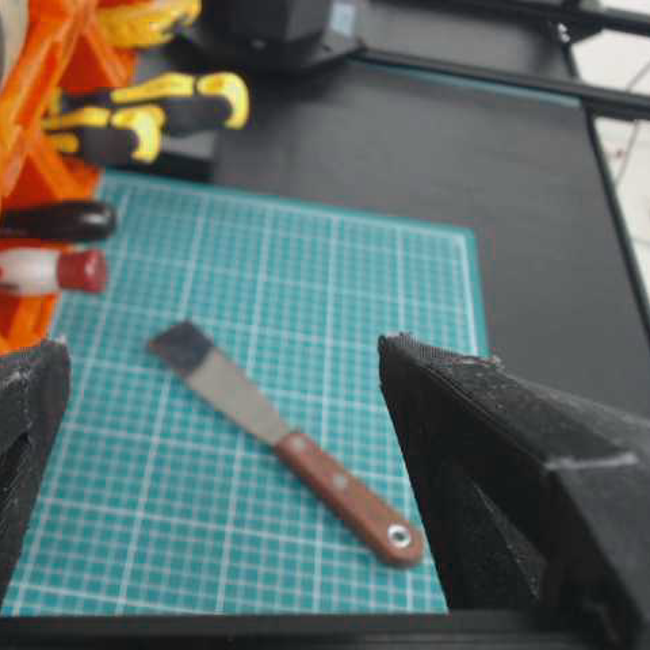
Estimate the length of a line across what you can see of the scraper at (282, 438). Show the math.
Physical size ≈ 21.2 cm
Edges: (165, 331), (417, 563)
Apparent size = √((417 - 165)² + (563 - 331)²) = 343 px
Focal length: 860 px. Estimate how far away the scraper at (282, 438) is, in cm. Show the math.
Depth = focal length · physical size / apparent size = 860 · 21.2 / 343 = 53.2 cm
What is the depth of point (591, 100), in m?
0.84
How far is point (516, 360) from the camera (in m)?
0.59
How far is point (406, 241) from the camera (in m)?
0.66
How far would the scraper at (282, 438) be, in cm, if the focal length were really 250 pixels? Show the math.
Depth = focal length · physical size / apparent size = 250 · 21.2 / 343 = 15.5 cm
